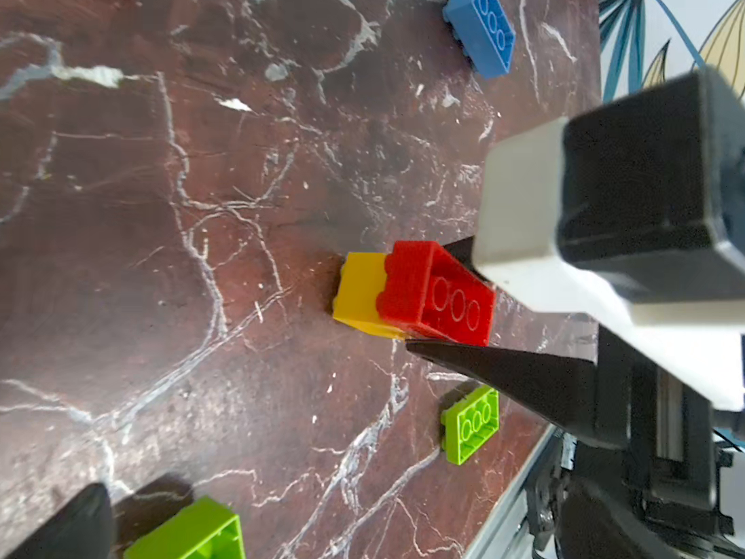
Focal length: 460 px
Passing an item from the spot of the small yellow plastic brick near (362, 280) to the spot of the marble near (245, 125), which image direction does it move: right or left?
Left.

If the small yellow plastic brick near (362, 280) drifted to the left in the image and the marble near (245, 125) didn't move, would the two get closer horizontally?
Yes.

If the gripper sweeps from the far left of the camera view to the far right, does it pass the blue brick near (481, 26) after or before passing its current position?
After.

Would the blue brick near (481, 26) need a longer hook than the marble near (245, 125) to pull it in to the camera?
Yes.

